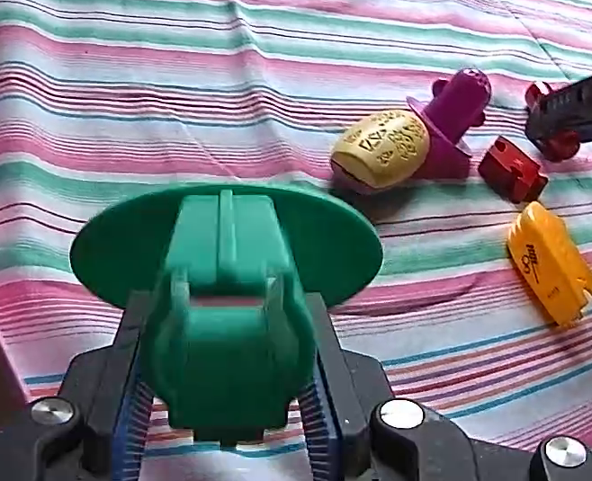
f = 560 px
**Where along the depth axis is pixel (100, 26), counting from the camera, in m? Answer in a sentence.**
Seen from the camera, pixel (100, 26) lies at a depth of 0.326 metres.

**Distance from the red block at pixel (513, 168) to the round flange at pixel (228, 253), in m? Answer in a sentence.**
Measured in 3D, the distance from the round flange at pixel (228, 253) to the red block at pixel (513, 168) is 0.283 metres.

**i need the depth for pixel (231, 55)
Give it in m. Answer in a sentence.**
The distance from the camera to pixel (231, 55) comes out to 0.346 metres.

**I need to know: is the round flange at pixel (228, 253) over 0.065 metres from the camera? (yes/no)**
yes

**Can you estimate how far pixel (437, 440) is from pixel (100, 26), in m? Answer in a sentence.**
Pixel (437, 440) lies at a distance from pixel (100, 26) of about 0.336 metres.

**Please report the distance between the lens and pixel (2, 325). Give it in m. Answer in a sentence.**
In this image, the depth of pixel (2, 325) is roughly 0.188 metres.

**Which is at less depth: pixel (496, 206) or pixel (437, 440)? Answer in a sentence.**
Looking at pixel (496, 206) and pixel (437, 440), the camera sits closer to pixel (437, 440).

**Find the depth of pixel (305, 341). Give it in m. Answer in a sentence.**
The distance between the lens and pixel (305, 341) is 0.091 metres.

